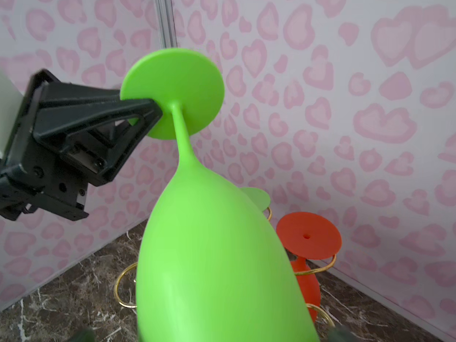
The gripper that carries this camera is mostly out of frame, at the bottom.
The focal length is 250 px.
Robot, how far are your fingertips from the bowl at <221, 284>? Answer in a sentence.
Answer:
From the end effector fingertips to the bowl at <221, 284> it is 2.5 centimeters.
